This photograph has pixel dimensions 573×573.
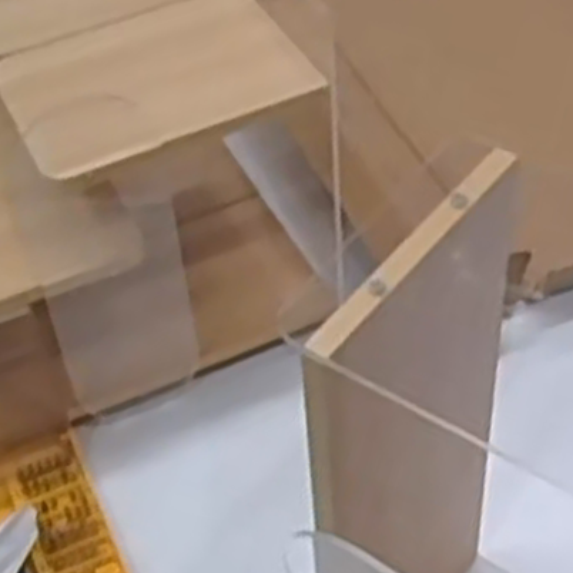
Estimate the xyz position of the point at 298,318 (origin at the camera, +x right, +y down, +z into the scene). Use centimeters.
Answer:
(0.9, 2.6, 90.1)

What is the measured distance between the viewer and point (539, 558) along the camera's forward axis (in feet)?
2.564

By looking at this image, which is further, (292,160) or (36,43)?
(292,160)

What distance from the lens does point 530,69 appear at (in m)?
1.151

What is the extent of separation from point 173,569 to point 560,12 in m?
0.734

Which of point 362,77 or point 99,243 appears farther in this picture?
point 362,77

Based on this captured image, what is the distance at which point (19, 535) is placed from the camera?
74.6 centimetres

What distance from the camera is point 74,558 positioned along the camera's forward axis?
0.771 metres

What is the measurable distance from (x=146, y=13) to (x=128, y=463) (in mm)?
337

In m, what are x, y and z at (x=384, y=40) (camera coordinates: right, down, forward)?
(0.102, -0.258, 1.172)

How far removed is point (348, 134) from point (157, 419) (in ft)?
1.171

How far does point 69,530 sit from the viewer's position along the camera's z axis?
0.782 meters

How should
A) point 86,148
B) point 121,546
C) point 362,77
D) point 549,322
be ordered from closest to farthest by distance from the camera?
point 86,148
point 121,546
point 549,322
point 362,77

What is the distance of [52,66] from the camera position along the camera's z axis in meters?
0.778

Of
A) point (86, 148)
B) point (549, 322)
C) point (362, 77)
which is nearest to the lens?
point (86, 148)

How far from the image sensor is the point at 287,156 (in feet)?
3.184

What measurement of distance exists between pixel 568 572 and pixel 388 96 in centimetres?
52.9

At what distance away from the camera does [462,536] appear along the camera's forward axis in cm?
76.4

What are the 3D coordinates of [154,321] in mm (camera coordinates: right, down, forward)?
(-104, 28, 879)

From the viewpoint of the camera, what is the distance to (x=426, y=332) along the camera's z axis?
0.464 meters

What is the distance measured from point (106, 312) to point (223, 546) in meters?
0.204

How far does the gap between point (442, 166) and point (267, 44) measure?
33.0 cm

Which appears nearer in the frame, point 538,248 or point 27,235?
point 27,235
